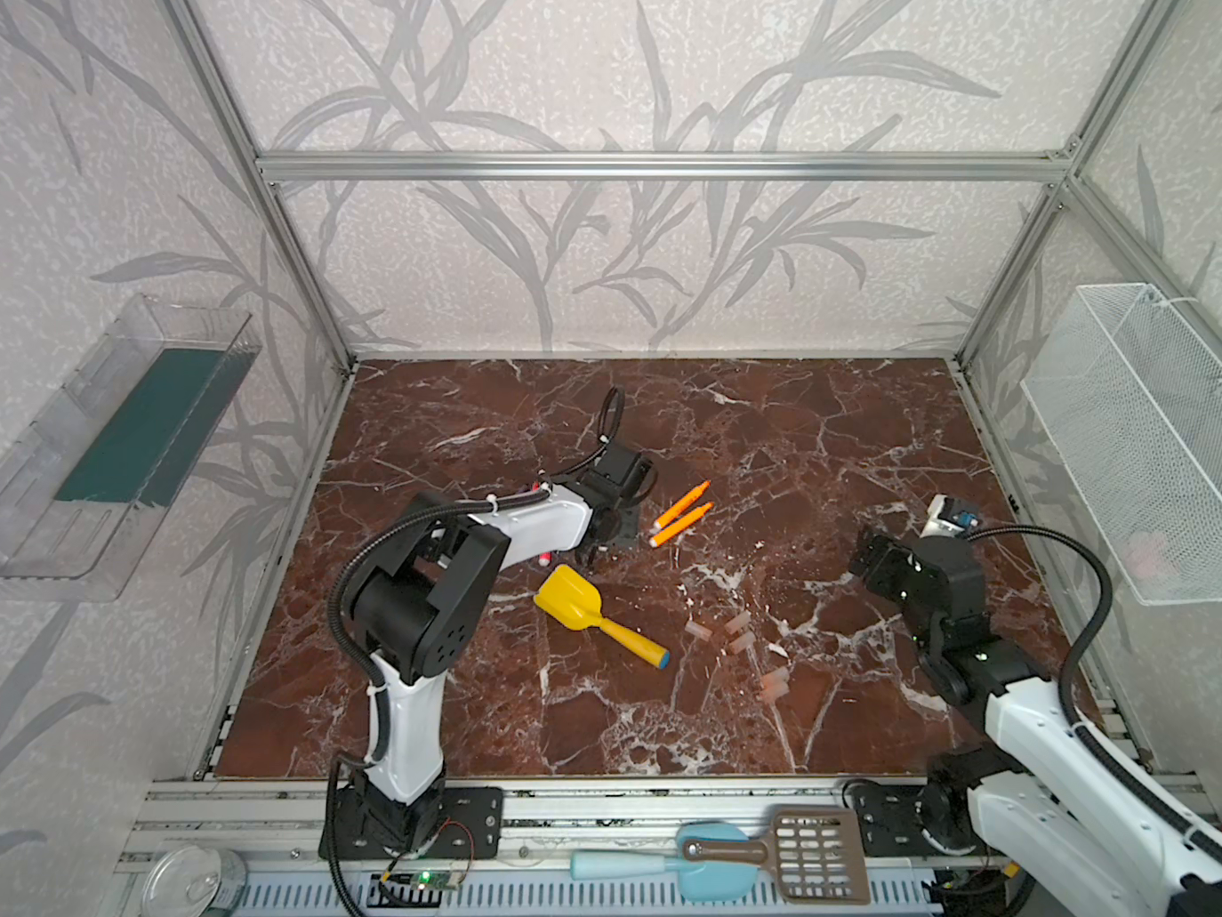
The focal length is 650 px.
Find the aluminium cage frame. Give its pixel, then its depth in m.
(341, 348), 1.235 m
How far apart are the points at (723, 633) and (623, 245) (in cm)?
63.4
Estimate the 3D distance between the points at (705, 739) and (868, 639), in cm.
26.5
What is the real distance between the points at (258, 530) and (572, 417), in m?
0.523
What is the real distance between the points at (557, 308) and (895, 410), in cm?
63.6
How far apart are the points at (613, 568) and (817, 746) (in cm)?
35.2
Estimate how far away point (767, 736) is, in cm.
81.8
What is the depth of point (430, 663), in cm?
51.0
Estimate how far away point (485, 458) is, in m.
1.093
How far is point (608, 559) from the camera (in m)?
0.976
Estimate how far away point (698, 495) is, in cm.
103.8
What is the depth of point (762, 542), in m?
0.991
